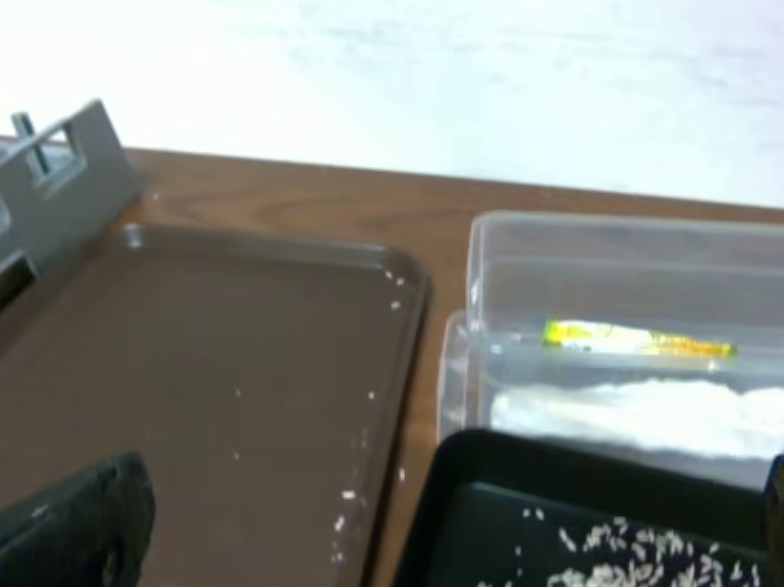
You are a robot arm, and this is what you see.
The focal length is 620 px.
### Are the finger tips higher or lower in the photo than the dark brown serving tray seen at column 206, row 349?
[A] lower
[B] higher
A

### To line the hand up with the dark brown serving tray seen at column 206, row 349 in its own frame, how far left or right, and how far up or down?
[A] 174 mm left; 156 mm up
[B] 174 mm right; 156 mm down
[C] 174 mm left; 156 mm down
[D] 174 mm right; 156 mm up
C

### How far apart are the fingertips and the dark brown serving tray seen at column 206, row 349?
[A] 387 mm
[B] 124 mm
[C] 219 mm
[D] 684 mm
A

